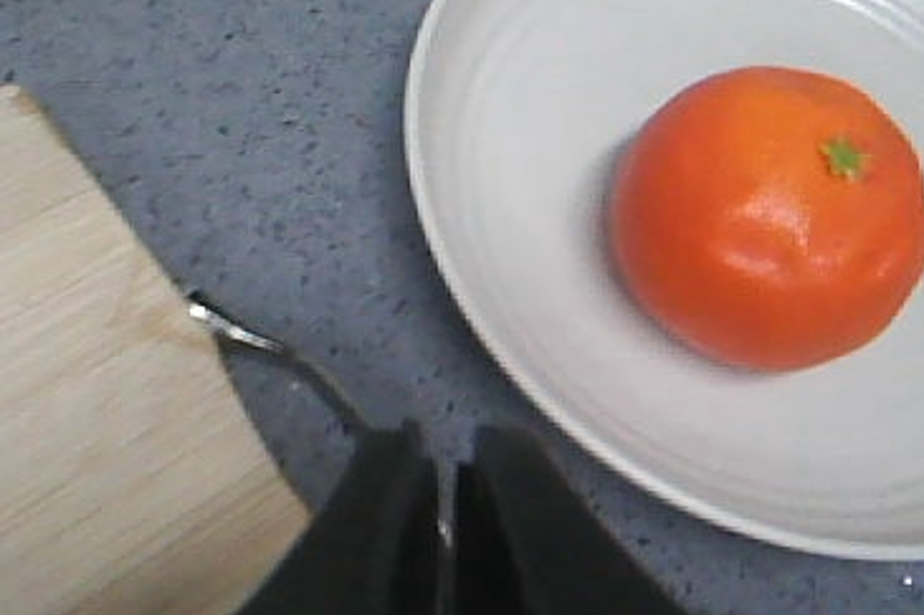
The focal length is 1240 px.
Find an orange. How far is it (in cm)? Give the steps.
Location: (768, 206)
Opposite edges: (661, 108), (883, 330)
Apparent size = sqrt((883 - 661)**2 + (330 - 108)**2) = 314 px
True size ~ 7.0 cm
Distance from the camera = focal length * true size / apparent size = 1240 * 7.0 / 314 = 27.6 cm
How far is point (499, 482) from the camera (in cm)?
10.7
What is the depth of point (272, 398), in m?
0.280
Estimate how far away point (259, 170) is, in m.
0.310
